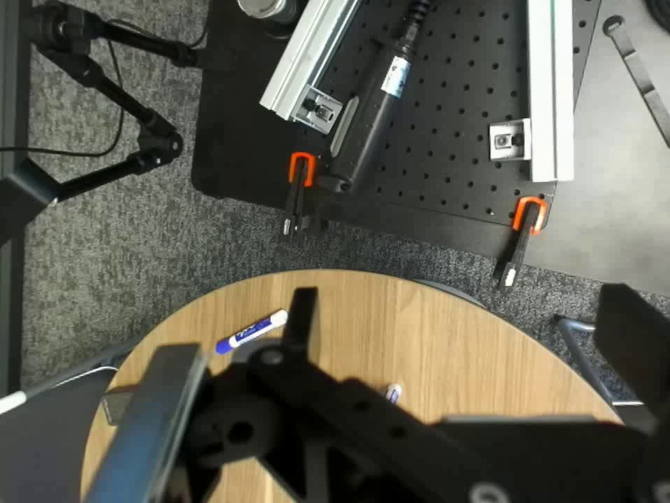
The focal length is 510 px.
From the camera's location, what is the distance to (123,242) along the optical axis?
171.0 centimetres

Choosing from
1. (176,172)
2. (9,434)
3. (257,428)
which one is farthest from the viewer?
(176,172)

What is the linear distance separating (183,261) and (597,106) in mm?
1368

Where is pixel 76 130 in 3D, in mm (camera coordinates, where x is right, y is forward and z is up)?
(-821, 1700, 387)

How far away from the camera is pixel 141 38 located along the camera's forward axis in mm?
566

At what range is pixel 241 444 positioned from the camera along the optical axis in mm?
116

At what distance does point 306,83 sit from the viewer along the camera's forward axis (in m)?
0.584

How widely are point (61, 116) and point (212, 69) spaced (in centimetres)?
129.2

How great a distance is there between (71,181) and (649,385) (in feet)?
1.710

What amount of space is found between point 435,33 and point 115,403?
708 millimetres

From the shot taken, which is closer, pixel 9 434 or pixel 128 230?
pixel 9 434

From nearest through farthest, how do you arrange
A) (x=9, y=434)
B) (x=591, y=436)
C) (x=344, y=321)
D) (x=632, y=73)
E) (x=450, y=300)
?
1. (x=591, y=436)
2. (x=632, y=73)
3. (x=450, y=300)
4. (x=344, y=321)
5. (x=9, y=434)

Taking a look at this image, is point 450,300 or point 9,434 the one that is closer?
point 450,300

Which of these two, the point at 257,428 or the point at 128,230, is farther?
the point at 128,230

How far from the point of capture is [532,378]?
0.616m

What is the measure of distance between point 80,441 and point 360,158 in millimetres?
1080

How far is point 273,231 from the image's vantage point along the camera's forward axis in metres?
1.514

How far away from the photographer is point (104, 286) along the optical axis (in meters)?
1.769

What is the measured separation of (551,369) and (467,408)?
117mm

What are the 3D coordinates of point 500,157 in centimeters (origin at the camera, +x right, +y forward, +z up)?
(17.6, 53.5, 10.0)

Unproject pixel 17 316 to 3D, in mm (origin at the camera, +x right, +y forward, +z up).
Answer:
(-1109, 1883, -230)

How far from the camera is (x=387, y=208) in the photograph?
1.958 ft

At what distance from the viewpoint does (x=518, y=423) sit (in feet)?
0.307
